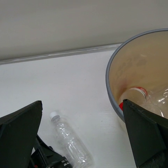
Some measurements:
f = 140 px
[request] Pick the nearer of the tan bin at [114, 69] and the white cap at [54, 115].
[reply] Of the white cap at [54, 115] and the tan bin at [114, 69], the one nearer the lens is the tan bin.
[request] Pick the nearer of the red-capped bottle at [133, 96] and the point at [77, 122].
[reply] In the comparison between the red-capped bottle at [133, 96] and the point at [77, 122], the closer to the camera is the red-capped bottle at [133, 96].
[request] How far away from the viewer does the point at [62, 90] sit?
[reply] The camera sees the point at [62, 90] at a depth of 59 cm.
